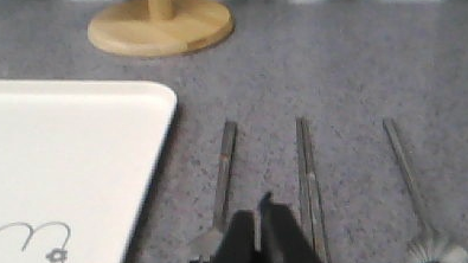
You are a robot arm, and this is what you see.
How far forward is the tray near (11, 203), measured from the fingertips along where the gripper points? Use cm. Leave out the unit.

21.8

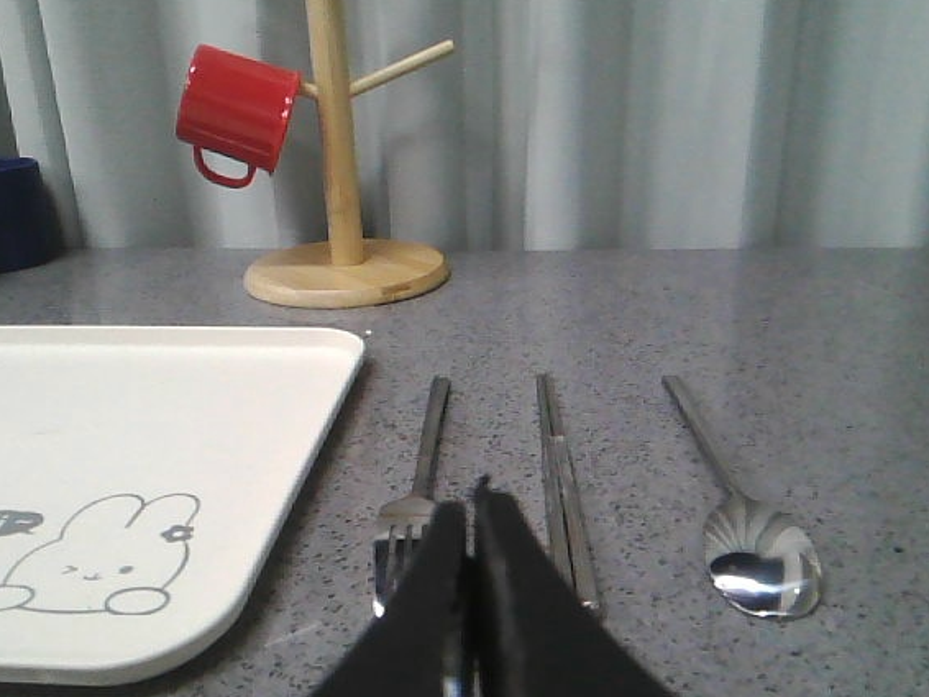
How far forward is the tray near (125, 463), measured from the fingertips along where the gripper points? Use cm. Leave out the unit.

20.7

